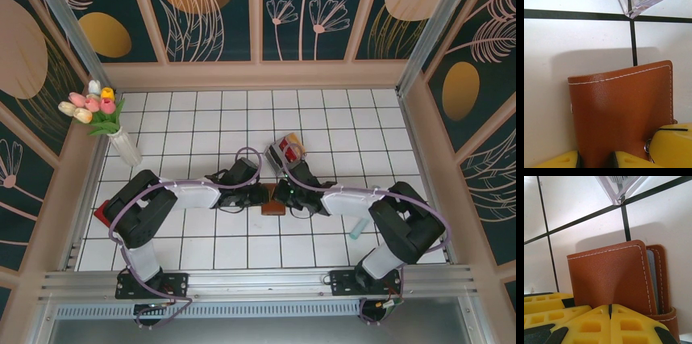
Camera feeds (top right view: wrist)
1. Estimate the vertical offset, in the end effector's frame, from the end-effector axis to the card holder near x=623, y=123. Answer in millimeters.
up: 20
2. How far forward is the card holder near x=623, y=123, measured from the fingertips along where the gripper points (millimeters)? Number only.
6
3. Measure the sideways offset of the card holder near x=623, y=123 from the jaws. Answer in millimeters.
right: 14
